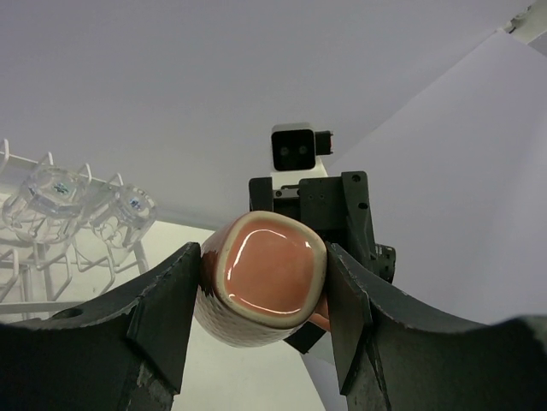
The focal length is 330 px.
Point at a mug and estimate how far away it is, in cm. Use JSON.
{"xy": [265, 261], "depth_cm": 13.2}
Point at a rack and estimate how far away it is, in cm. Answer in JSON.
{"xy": [44, 282], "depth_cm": 51.3}
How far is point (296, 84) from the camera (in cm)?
70.6
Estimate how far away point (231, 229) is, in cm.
13.4
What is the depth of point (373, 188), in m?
0.967
